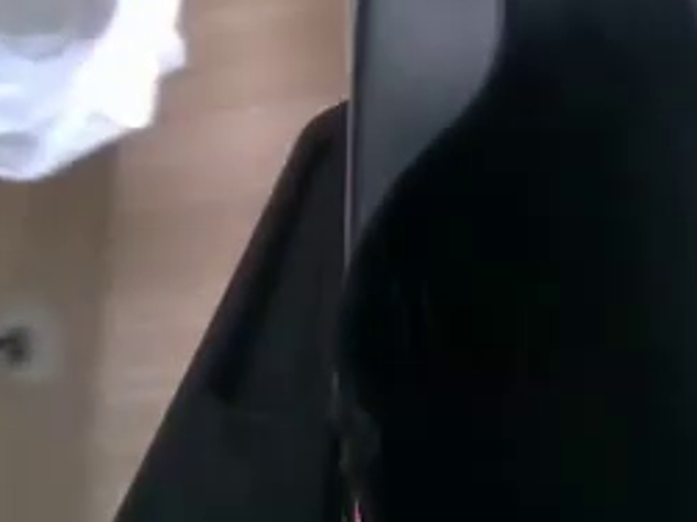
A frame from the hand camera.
For this photo, is the spot at column 118, row 37 or the spot at column 154, row 320 closer to the camera?
=> The spot at column 118, row 37.
For this photo, is the spot at column 204, row 93 or the spot at column 84, row 112 closer to the camera?
=> The spot at column 84, row 112.
I'd like the distance from the camera to the spot at column 281, row 45. A rough figure will do.
=> Approximately 657 millimeters.
How far from the camera would you say the spot at column 101, row 195 is? A rough figure will do.
=> Approximately 649 millimeters.
Work out how far the spot at column 98, row 370 is from the camera's viewpoint. A rough figure will do.
=> Approximately 598 millimeters.
